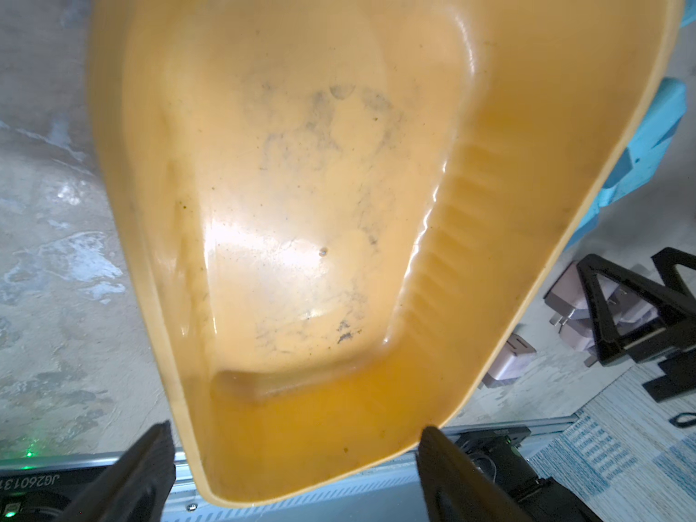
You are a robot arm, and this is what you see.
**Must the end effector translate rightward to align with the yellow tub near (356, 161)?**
yep

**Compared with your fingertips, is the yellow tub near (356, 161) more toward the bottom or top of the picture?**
top

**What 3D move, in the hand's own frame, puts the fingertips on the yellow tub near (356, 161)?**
right by 2.6 cm, up by 6.4 cm and forward by 9.1 cm

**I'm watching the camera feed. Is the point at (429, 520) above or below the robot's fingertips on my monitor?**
below

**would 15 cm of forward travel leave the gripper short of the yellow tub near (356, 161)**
nope

